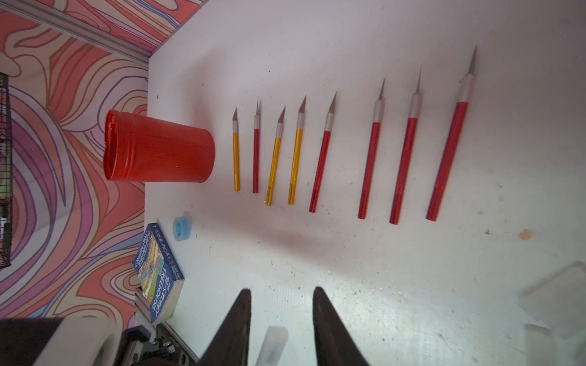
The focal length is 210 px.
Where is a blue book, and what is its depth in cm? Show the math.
Position in the image: (157, 270)
Edge pixels: (145, 230), (172, 314)
Size in the image = √((172 - 145)² + (314 - 230)²) = 88 px
True size ≈ 21.8 cm
Depth = focal length × true size / size in the image = 210 × 21.8 / 88 = 52.0 cm
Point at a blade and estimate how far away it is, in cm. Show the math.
Position in the image: (473, 61)
Edge pixels: (471, 73), (473, 51)
Size in the image = √((473 - 471)² + (73 - 51)²) = 22 px
True size ≈ 1.7 cm
Depth = focal length × true size / size in the image = 210 × 1.7 / 22 = 16.2 cm
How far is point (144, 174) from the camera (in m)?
0.328
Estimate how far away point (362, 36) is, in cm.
22.8
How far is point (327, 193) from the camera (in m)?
0.251
